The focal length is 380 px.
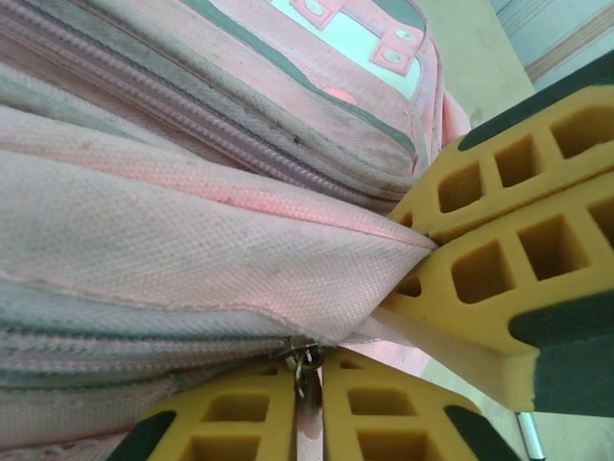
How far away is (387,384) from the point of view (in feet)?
0.24

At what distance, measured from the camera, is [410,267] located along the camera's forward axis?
0.255 feet

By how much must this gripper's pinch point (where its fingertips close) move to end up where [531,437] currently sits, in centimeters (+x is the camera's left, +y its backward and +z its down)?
(-17.9, -20.3, 13.0)

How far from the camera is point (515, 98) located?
501 millimetres

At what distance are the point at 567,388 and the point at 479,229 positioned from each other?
31 millimetres

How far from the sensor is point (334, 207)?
72 mm

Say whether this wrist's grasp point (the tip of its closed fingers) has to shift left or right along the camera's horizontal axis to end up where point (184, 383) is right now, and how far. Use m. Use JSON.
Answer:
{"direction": "left", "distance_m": 0.026}

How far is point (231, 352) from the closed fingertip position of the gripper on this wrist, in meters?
0.03

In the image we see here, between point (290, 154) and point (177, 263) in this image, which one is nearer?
point (177, 263)

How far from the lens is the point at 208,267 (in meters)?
0.06

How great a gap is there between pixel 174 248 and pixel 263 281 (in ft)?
0.06

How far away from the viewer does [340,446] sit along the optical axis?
0.179ft

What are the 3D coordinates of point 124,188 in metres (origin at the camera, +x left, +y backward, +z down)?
(0.027, -0.057, -0.006)

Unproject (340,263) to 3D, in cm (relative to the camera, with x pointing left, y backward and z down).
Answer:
(-0.7, -7.2, 0.6)

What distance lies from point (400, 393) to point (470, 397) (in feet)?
0.86

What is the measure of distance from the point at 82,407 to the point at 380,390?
56 mm

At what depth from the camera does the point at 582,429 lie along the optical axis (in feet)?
1.09

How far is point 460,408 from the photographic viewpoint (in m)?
0.06

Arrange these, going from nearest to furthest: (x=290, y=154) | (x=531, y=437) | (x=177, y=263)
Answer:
1. (x=177, y=263)
2. (x=290, y=154)
3. (x=531, y=437)

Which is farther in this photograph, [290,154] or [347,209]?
[290,154]

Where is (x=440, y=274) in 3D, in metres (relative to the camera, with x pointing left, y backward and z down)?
(-0.027, -0.073, 0.008)

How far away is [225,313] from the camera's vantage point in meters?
0.07

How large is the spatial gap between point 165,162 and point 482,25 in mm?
615

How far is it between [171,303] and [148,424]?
20 mm

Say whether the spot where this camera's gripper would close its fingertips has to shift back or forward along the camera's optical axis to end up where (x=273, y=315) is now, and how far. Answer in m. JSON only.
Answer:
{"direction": "back", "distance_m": 0.022}

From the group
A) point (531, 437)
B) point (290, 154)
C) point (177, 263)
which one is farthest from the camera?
point (531, 437)
